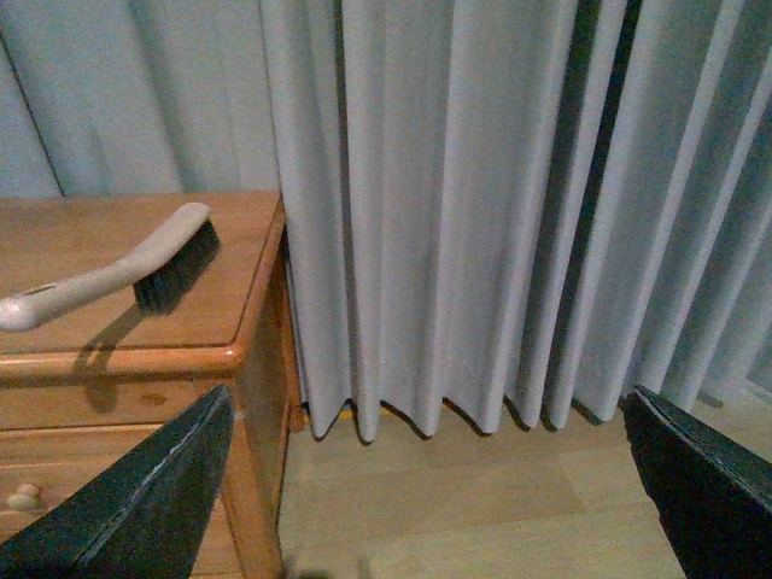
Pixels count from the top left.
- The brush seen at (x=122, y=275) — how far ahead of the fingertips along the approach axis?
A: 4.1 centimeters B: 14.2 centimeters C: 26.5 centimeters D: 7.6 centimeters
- C
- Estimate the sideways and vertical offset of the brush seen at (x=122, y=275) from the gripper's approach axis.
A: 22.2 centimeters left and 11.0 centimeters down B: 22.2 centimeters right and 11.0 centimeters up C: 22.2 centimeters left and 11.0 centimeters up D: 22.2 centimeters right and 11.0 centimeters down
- A
